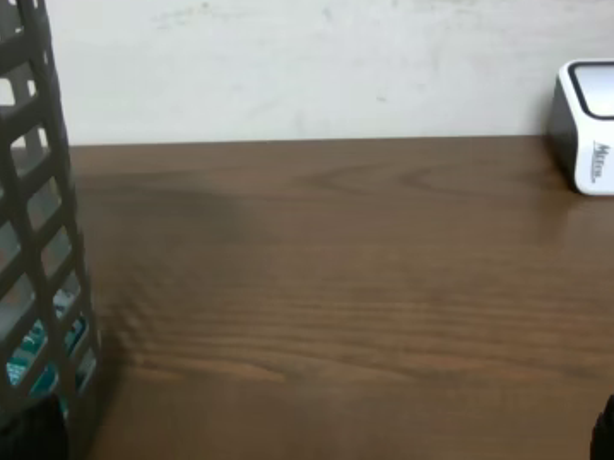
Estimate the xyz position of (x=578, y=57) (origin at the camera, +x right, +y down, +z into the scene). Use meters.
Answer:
(0.277, -0.176, 0.552)

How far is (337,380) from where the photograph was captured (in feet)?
1.058

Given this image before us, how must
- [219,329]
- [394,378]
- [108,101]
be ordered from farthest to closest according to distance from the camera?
[108,101], [219,329], [394,378]

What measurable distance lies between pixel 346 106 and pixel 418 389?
0.366m

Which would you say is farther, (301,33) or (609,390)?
(301,33)

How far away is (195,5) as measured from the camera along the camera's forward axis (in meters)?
0.560

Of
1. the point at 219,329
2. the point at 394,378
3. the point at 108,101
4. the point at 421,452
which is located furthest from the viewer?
the point at 108,101

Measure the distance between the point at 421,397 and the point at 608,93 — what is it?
353mm

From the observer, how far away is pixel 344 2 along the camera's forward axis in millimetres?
545

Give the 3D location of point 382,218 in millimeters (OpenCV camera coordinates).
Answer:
(64, -10, 473)

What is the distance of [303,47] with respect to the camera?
0.572m

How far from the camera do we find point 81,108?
0.632m

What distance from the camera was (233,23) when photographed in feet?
1.857

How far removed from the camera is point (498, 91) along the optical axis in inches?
22.68

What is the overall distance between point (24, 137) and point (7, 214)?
4.0cm

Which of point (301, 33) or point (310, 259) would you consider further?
point (301, 33)

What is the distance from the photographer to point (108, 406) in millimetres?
318

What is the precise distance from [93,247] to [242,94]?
0.238m

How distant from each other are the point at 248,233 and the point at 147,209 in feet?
0.360

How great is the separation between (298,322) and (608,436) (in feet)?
0.943

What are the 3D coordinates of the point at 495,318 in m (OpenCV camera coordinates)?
(0.122, 0.058, 0.356)

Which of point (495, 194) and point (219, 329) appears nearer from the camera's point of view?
point (219, 329)

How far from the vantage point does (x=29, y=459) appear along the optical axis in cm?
8.8
